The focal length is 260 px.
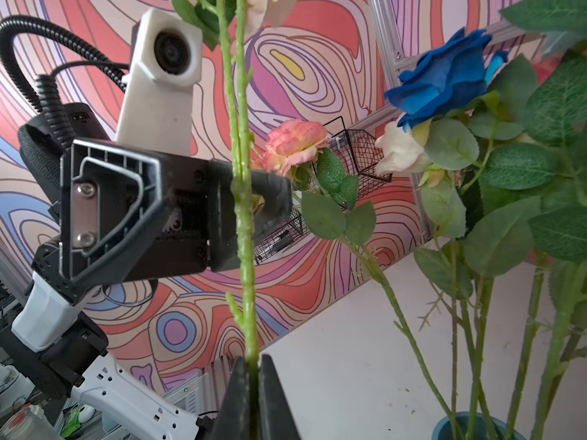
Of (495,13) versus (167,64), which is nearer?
(167,64)

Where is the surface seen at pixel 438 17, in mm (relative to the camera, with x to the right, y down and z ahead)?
(301, -403, 618)

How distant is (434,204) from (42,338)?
474mm

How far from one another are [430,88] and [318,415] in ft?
1.80

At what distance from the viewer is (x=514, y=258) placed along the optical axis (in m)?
0.22

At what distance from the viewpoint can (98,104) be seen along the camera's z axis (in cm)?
49.6

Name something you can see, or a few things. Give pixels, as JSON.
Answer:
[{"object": "cream peony stem", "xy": [243, 230]}]

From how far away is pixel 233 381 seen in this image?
76 millimetres

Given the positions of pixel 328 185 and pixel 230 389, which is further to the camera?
pixel 328 185

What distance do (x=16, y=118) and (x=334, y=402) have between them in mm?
835

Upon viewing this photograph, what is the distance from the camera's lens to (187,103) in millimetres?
167

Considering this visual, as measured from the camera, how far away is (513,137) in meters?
0.20

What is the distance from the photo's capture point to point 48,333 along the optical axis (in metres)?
0.29

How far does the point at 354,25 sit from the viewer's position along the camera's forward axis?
686mm

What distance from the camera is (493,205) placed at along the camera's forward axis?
21.6 cm

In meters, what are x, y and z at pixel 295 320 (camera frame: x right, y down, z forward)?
(0.000, 0.288, 0.816)

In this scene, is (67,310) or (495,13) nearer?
(67,310)

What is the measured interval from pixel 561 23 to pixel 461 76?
0.04 meters
